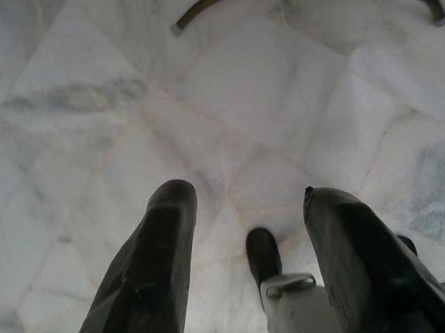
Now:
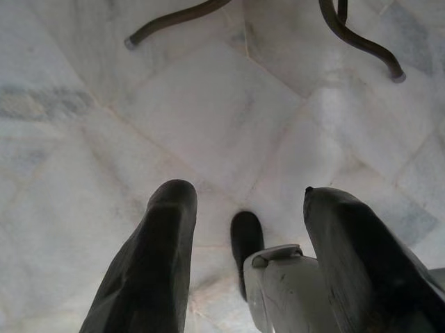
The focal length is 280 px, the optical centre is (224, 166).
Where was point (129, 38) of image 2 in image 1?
[175, 24]
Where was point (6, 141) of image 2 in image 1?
[77, 133]
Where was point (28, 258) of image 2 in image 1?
[107, 235]
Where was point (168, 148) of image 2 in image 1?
[222, 119]
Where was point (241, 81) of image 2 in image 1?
[283, 49]
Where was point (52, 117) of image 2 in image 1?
[114, 106]
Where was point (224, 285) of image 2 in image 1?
[292, 242]
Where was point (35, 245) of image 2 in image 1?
[112, 222]
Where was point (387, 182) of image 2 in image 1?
[443, 125]
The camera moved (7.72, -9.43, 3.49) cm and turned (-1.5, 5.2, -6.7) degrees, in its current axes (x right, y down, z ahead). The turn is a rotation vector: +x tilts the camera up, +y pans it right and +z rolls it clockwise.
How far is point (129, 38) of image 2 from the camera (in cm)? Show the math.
In image 1: (175, 24)
Lens distortion: small
With the camera's turn undone = (175, 24) rotated by (1.5, -5.2, 6.7) degrees = (166, 6)
Shift in x = 166 - 129 = 37 px
Pixels from centre = 166 - 224 = -58 px
Depth = (focal length * move right - pixels from centre * move ahead) / shift = (280 * 7.72 - (-58) * 3.49) / 37 = (2161.6 - (-202.42)) / 37 = 2364.02 / 37 = 63.9 cm
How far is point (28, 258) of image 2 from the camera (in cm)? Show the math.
In image 1: (107, 235)
Lens distortion: small
With the camera's turn undone = (107, 235) rotated by (1.5, -5.2, 6.7) degrees = (69, 214)
Shift in y = 214 - 258 = -44 px
Pixels from centre = 214 - 166 = 48 px
Depth = (focal length * move down - pixels from centre * move ahead) / shift = (280 * (-9.43) - 48 * 3.49) / (-44) = (-2640.4 - 167.52) / (-44) = -2807.92 / (-44) = 63.8 cm
